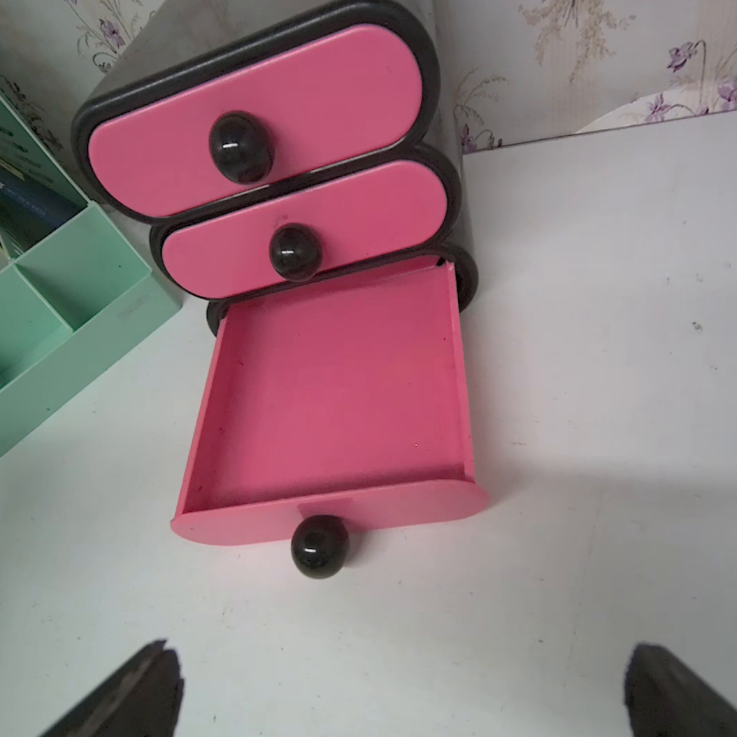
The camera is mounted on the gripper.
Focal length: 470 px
1. remaining fingertip advance to the knob near (242, 144)? (in centimetres)
18.6 centimeters
2. How far does the hand have to reach forward to get level with the pink drawer near (382, 210)? (in centimetres)
22.4 centimeters
3. What planar move lines the claw up with the knob near (242, 144), no forward motion? (in centimetres)
left 7.3 centimeters / up 9.0 centimeters
4. Work out how much the end effector should move sideways and vertically to point at the pink drawer near (382, 210). (in centimetres)
left 0.8 centimeters / up 5.9 centimeters
